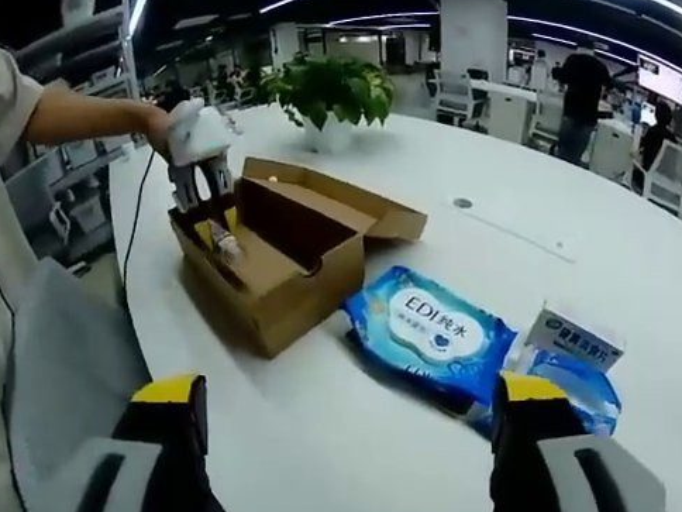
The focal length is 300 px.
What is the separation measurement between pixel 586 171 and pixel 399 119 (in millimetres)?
787

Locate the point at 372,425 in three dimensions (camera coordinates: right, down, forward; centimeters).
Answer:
(2.9, 16.0, 24.8)

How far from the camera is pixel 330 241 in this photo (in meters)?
0.384

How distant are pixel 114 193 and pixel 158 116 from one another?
2.417 ft

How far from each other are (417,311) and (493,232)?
0.880 feet

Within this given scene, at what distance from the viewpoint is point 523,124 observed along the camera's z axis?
2372 mm

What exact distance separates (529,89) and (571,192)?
193.30 inches

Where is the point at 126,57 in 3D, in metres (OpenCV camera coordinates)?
(-1.649, -1.490, 1.417)

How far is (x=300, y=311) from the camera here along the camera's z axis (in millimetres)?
314

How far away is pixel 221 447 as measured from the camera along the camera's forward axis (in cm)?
22.9

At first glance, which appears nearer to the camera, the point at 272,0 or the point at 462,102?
the point at 462,102

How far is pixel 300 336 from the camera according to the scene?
333 mm

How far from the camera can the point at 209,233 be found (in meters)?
0.385

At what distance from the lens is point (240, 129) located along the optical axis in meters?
1.168

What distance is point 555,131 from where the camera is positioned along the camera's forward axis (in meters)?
2.193

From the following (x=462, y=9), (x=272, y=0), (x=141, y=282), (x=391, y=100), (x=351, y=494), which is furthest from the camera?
(x=272, y=0)

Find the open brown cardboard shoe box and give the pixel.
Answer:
[274, 285]

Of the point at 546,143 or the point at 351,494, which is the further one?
the point at 546,143
